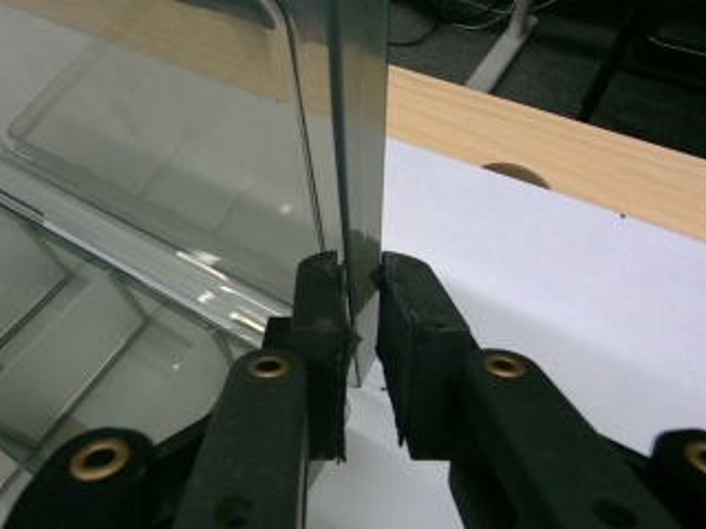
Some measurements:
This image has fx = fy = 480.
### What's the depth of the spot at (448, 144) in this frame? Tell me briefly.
30.8 centimeters.

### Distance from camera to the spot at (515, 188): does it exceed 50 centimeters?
Nope

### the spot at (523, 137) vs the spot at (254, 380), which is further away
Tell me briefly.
I'd go with the spot at (523, 137).

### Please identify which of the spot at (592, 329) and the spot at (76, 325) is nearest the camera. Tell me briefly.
I'd say the spot at (76, 325).

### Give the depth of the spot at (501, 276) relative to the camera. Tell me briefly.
Roughly 22.2 centimeters from the viewpoint.

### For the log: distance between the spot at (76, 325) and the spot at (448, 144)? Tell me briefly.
Just about 23.6 centimeters.

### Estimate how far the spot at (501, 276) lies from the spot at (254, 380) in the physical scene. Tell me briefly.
It comes to 17.7 centimeters.

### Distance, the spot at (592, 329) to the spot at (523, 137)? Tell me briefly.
I get 15.1 centimeters.

